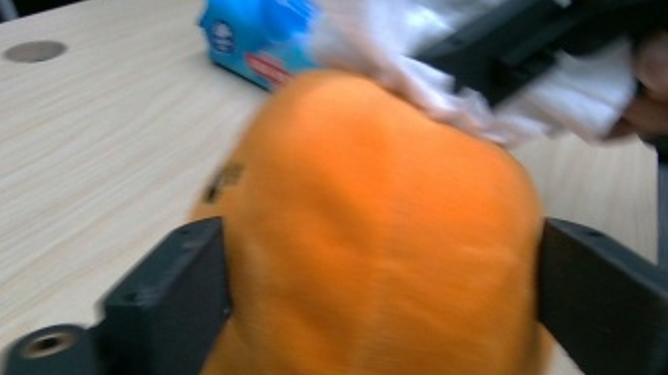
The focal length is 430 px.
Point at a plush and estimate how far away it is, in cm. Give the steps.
Position in the image: (379, 354)
Edges: (228, 261), (536, 261)
Size in pixels = 536 - 228 = 308 px
True size ≈ 6.5 cm
Depth = focal length × true size / size in pixels = 430 × 6.5 / 308 = 9.1 cm
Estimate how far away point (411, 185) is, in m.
0.095
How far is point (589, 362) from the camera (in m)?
0.080
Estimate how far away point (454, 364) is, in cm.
9.4
